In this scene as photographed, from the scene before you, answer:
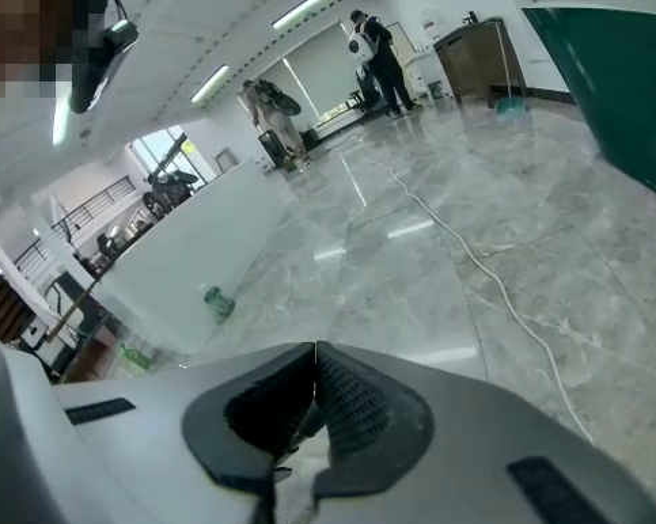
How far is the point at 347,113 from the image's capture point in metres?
4.502

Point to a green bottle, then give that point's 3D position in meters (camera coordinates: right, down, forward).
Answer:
[215,302], at (-0.568, 0.212, 0.958)

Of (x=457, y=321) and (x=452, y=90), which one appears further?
(x=452, y=90)

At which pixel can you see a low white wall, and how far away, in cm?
[196,257], 98.7 cm

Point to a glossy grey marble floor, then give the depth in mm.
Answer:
(417, 272), 627 mm

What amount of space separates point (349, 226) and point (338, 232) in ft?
0.215

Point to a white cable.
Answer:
[499,283]

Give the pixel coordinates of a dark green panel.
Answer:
[651, 97]

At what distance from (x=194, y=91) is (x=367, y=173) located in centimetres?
515.9

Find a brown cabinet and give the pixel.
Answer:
(473, 54)

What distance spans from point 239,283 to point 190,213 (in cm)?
50.6

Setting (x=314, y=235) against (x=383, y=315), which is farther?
(x=314, y=235)

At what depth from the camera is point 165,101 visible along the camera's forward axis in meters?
2.874

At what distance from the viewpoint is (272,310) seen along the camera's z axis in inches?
33.68

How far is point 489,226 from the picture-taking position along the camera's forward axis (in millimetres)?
586

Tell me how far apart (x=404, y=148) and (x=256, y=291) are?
5.057 ft

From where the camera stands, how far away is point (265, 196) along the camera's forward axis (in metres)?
1.646

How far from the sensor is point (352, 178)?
1.559 meters

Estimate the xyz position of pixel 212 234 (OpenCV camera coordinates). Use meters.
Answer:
(-0.684, -0.157, 1.106)

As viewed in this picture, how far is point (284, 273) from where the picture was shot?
1025 millimetres

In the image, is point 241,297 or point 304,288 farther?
point 241,297

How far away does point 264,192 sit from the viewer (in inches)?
64.80

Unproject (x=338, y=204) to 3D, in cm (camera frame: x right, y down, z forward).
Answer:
(7.4, -37.6, 130.6)
